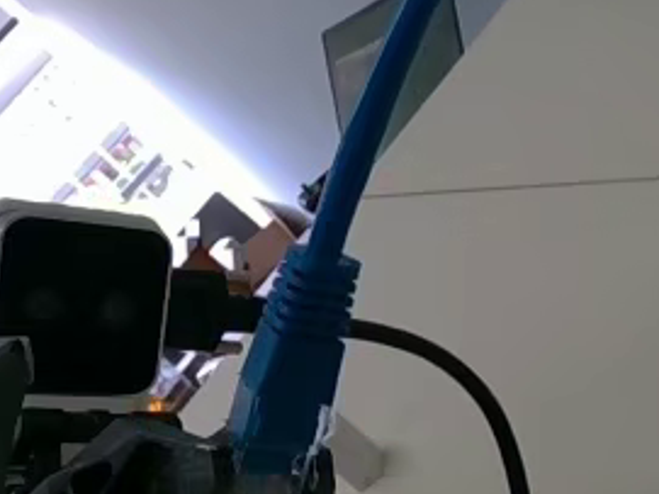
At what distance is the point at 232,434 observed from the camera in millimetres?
122

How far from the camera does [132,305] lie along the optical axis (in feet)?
0.724

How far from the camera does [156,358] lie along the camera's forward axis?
224mm

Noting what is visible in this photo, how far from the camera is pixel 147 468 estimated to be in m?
0.143

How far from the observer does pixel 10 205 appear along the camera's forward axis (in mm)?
210

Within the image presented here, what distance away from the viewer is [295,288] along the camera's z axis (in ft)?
0.387

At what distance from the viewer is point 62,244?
21.2cm

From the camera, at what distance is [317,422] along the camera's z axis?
11.9cm

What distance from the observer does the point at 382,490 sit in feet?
1.424
